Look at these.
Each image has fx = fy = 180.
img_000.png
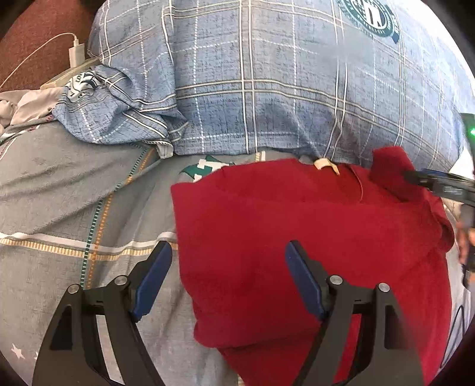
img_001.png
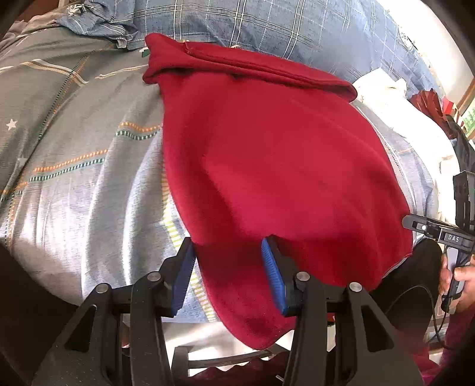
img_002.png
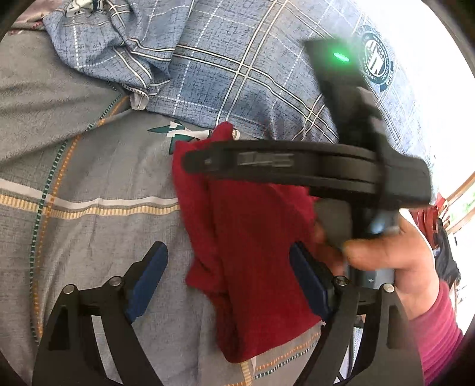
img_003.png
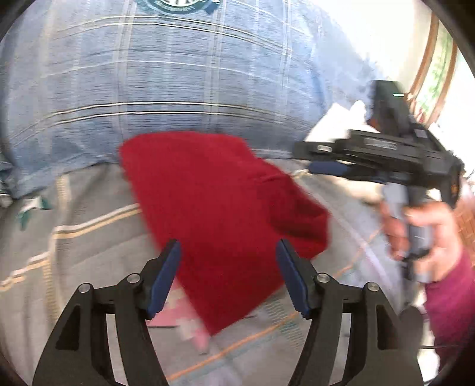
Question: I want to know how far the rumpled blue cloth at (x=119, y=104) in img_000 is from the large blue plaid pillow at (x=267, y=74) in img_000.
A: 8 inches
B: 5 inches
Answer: A

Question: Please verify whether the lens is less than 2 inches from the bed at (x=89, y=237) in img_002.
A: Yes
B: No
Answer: B

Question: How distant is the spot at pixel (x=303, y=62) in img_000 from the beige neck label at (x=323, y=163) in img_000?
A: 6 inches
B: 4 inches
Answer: A

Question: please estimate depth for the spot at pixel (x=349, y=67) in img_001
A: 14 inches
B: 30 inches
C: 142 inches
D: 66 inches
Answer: A

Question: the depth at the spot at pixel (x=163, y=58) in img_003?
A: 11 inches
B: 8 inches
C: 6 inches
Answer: B

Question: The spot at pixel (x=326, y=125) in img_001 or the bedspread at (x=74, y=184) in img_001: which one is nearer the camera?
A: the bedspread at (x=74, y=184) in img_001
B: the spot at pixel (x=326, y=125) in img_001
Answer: A

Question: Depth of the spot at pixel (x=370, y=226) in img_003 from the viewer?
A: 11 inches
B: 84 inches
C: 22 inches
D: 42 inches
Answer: A

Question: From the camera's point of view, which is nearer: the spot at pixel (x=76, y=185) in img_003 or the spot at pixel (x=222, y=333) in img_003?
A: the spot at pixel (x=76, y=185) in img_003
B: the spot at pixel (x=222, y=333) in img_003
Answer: B

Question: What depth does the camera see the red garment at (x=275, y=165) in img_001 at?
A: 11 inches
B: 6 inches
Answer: B

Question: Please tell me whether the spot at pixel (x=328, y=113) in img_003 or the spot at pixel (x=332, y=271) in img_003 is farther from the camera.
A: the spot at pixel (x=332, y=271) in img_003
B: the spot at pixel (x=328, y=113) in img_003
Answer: B

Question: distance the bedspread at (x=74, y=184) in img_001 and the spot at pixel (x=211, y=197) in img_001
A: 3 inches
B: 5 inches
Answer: B

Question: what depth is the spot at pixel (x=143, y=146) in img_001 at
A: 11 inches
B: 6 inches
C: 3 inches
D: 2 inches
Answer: B

